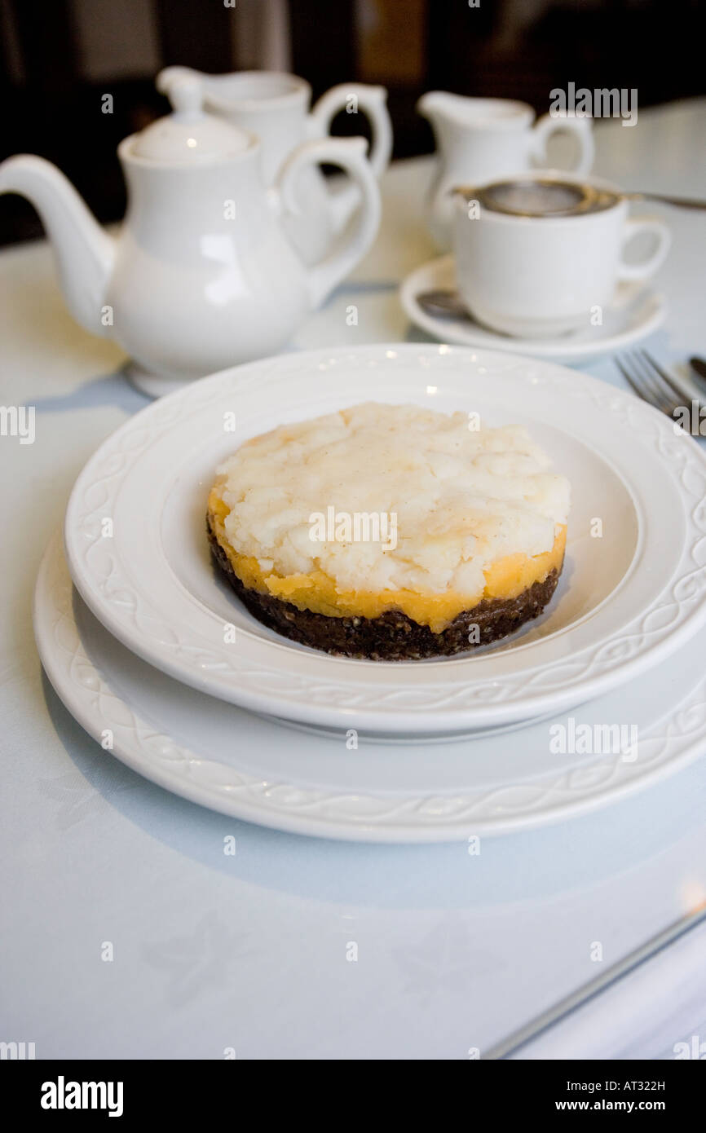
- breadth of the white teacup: 0.080 m.
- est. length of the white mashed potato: 0.129 m.
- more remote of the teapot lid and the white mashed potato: The teapot lid.
